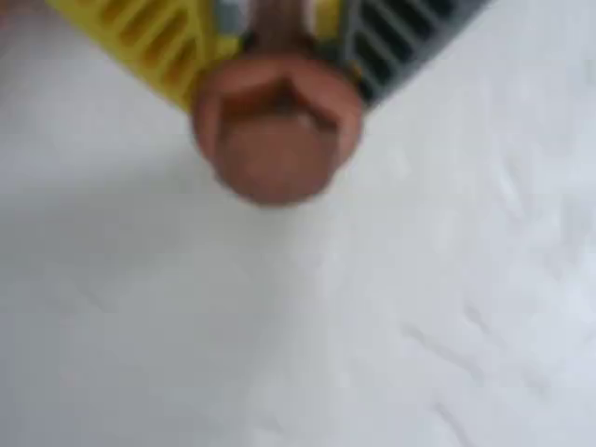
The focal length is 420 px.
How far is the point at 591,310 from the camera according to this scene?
163 millimetres

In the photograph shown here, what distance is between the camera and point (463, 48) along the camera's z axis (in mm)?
146

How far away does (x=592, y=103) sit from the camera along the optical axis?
146 mm
